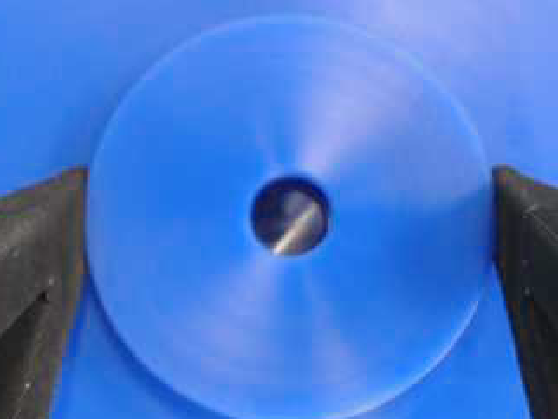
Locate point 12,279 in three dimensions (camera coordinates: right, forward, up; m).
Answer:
(-0.032, 0.133, -0.008)

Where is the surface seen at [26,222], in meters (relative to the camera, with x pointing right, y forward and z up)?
(-0.031, 0.137, -0.002)

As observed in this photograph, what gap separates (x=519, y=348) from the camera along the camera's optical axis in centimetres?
14.5

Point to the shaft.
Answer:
[291,217]

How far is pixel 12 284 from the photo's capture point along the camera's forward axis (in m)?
0.133

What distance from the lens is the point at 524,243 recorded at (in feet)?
0.454

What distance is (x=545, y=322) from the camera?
0.135 metres

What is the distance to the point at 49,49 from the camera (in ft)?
0.551

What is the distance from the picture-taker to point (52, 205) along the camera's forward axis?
0.146 meters

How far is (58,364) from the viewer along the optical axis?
15.2 cm

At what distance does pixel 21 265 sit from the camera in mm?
135
